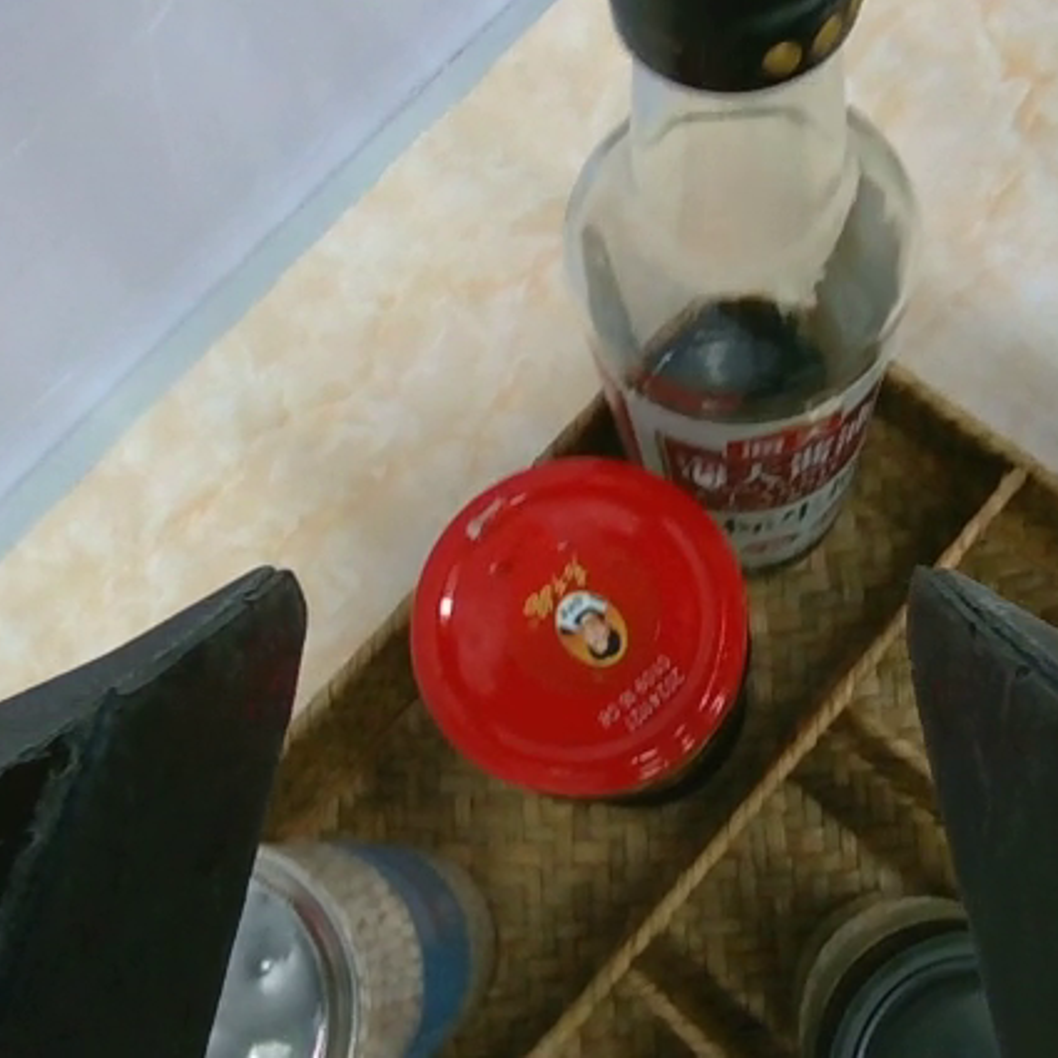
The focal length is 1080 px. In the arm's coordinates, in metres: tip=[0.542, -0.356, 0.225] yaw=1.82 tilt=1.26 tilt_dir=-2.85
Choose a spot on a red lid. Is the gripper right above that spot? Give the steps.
Red lid: at (578, 596)
Spot straight below the gripper: (643, 679)
Offset right in the image: about -0.012 m
Offset up in the image: about 0.017 m
Image right, in the arm's axes = (cos(yaw), sin(yaw)) = (cos(1.82), sin(1.82)) = (-0.247, 0.969)
Image up, in the arm's axes = (-sin(yaw), cos(yaw)) = (-0.969, -0.247)
Move = offset right * image right + offset up * image up = -0.012 * (-0.247, 0.969) + 0.017 * (-0.969, -0.247) = (-0.014, -0.016) m
Target = tip + move = (0.542, -0.356) + (-0.014, -0.016) = (0.528, -0.372) m
Distance to move = sqrt((-0.014)^2 + (-0.016)^2) = 0.021 m
Lined up (within 0.02 m)? 0.021 >= 0.02, so no
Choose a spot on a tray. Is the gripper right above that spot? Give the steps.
Tray: at (665, 902)
Spot straight below the gripper: (643, 679)
Offset right in the image: about -0.004 m
Offset up in the image: about -0.039 m
Image right, in the arm's axes = (cos(yaw), sin(yaw)) = (cos(1.82), sin(1.82)) = (-0.247, 0.969)
Image up, in the arm's axes = (-sin(yaw), cos(yaw)) = (-0.969, -0.247)
Move = offset right * image right + offset up * image up = -0.004 * (-0.247, 0.969) + (-0.039) * (-0.969, -0.247) = (0.039, 0.006) m
Target = tip + move = (0.542, -0.356) + (0.039, 0.006) = (0.581, -0.350) m
Distance to move = sqrt(0.039^2 + 0.006^2) = 0.039 m
Lined up (within 0.02 m)? 0.039 >= 0.02, so no
